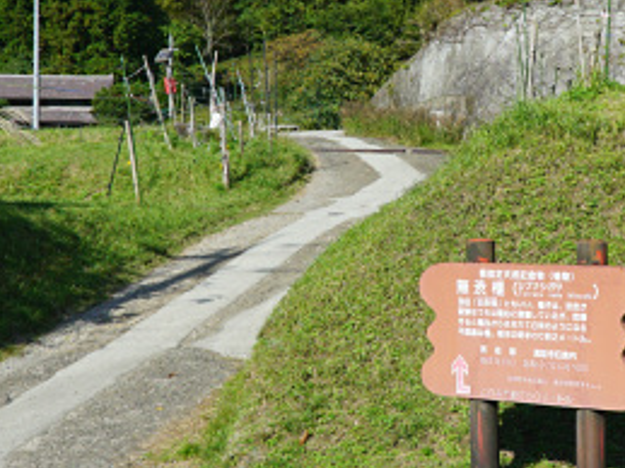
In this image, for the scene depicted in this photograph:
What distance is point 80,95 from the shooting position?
4820 centimetres

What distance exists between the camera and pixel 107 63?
52.8 meters

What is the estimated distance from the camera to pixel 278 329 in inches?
349

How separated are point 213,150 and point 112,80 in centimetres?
2648

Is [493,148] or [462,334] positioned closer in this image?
[462,334]

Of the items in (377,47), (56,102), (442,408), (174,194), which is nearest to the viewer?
(442,408)

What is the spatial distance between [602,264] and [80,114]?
43.3 m

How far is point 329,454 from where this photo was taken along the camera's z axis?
6499 mm

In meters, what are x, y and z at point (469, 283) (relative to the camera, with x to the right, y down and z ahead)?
(0.85, 0.27, 5.42)

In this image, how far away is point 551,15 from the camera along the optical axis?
1962 cm

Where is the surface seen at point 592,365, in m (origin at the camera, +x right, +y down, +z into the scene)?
(1.40, 0.66, 4.97)

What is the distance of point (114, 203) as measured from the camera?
53.0ft

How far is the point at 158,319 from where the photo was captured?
11.0m

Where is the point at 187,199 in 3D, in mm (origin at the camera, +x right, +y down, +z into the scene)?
(-1997, -589, 17028)

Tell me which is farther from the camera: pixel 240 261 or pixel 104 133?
pixel 104 133

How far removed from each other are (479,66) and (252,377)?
17.0 metres

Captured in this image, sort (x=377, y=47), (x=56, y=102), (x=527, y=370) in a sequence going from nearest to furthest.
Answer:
(x=527, y=370) → (x=377, y=47) → (x=56, y=102)

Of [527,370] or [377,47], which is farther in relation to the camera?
[377,47]

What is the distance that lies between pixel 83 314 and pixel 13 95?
123 feet

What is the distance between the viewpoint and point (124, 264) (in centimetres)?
1323

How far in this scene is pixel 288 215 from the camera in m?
16.4

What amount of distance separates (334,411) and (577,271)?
252 cm

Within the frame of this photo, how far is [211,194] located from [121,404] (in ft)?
30.4
